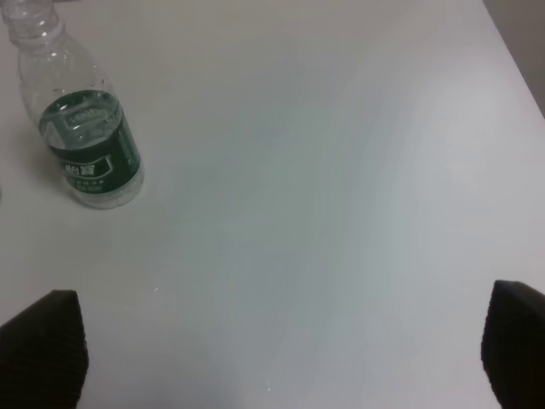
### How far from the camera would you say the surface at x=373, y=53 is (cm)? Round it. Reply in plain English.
The camera is separated from the surface at x=373, y=53 by 57 cm.

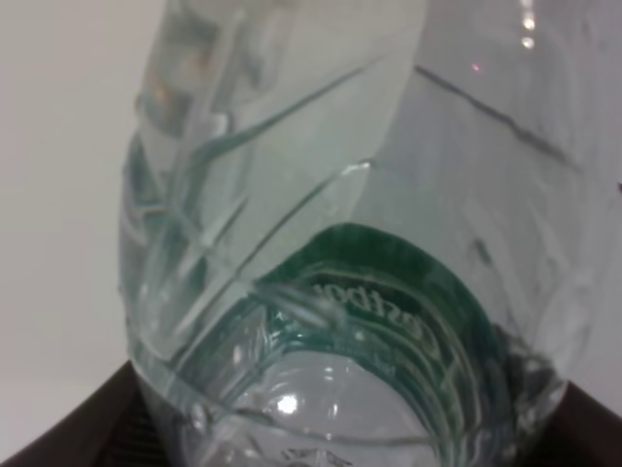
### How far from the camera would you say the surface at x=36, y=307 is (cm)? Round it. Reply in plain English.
The camera is separated from the surface at x=36, y=307 by 27 cm.

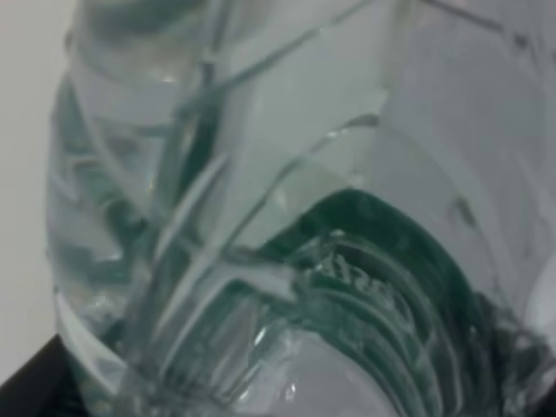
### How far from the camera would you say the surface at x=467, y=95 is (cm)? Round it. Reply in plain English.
The camera is separated from the surface at x=467, y=95 by 27 cm.

